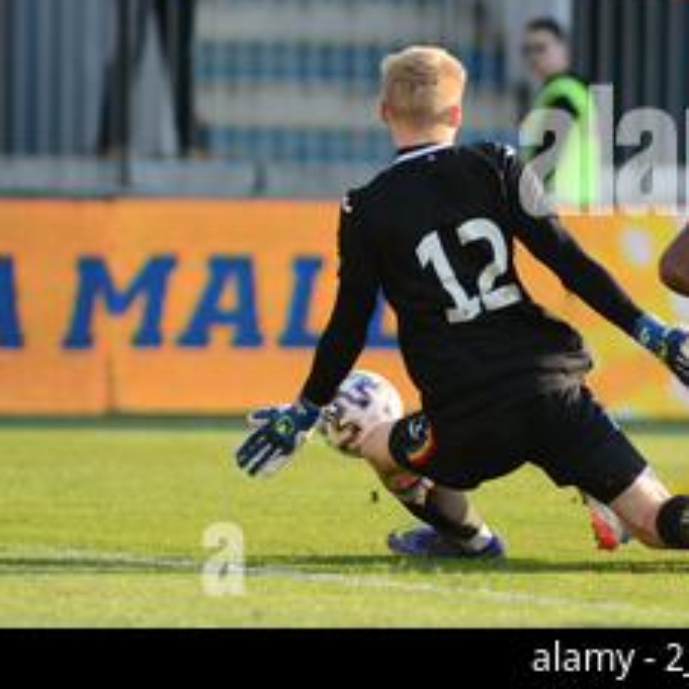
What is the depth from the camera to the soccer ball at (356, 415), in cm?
1130.5
